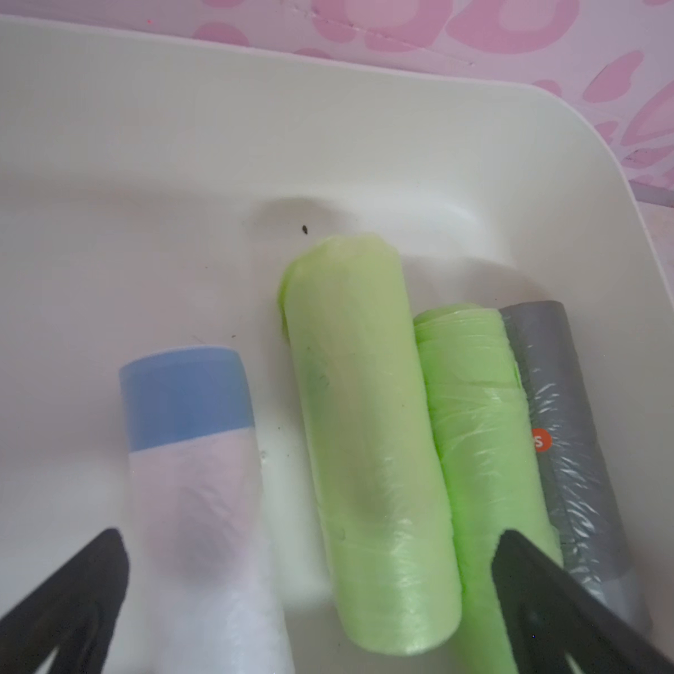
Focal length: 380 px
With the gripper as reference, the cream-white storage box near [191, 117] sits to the left.
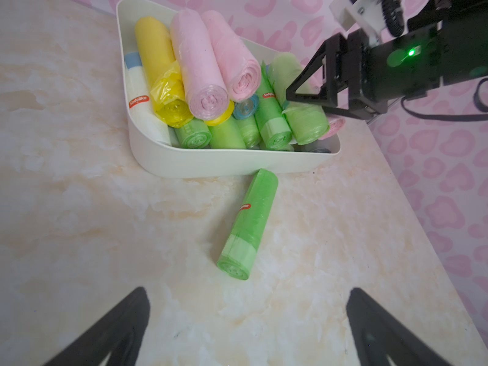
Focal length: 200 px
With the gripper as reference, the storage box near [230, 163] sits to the left.
